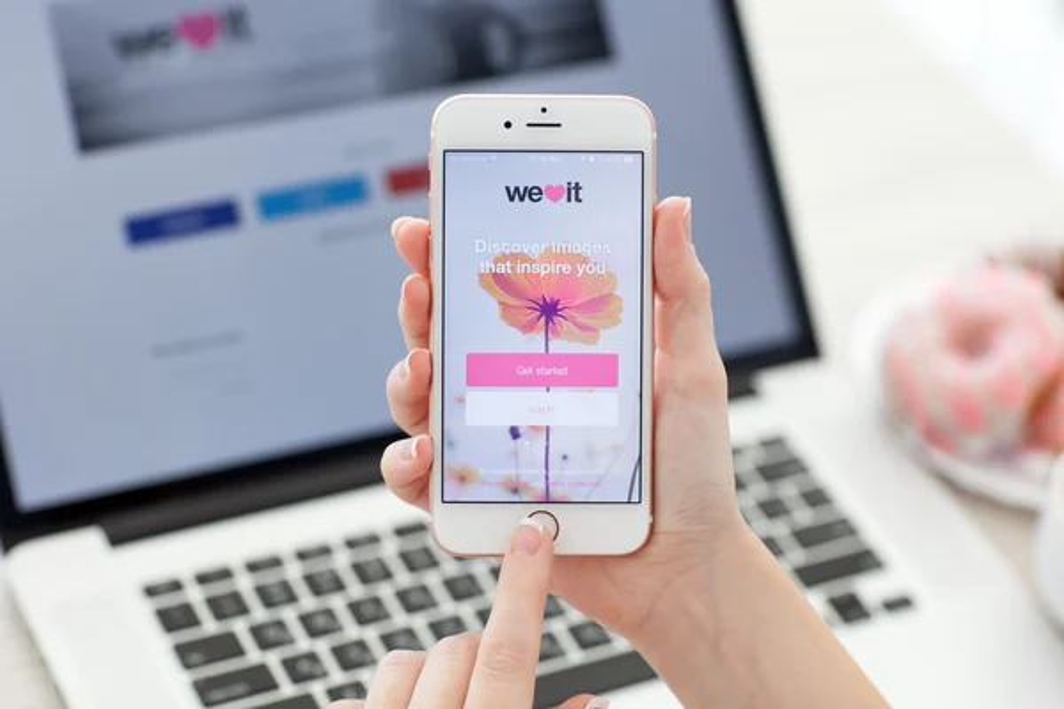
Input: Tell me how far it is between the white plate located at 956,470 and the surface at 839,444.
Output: Around 4.9 centimeters
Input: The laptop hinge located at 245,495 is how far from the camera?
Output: Around 84.5 centimeters
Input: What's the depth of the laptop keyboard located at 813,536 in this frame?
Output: Around 83.4 centimeters
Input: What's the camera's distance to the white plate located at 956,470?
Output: Around 86.8 centimeters
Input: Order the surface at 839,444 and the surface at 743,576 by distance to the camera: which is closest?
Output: The surface at 743,576
